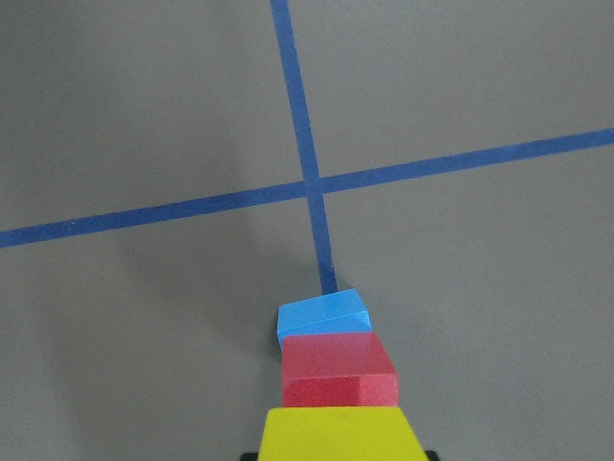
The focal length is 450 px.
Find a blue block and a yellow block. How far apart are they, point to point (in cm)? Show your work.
Blue block: pixel (322, 315), depth ≈ 24.6 cm
Yellow block: pixel (342, 434), depth ≈ 14.4 cm
Difference in the image plane ≈ 1.9 cm
Depth difference = 24.6 - 14.4 = 10.2 cm
Straight-line distance = √(difference in the image plane² + depth difference²) = √(1.9² + 10.2²) = 10.4 cm
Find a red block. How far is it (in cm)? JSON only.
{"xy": [338, 369], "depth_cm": 19.8}
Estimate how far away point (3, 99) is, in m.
0.26
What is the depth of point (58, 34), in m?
0.26
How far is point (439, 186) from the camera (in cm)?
28.0
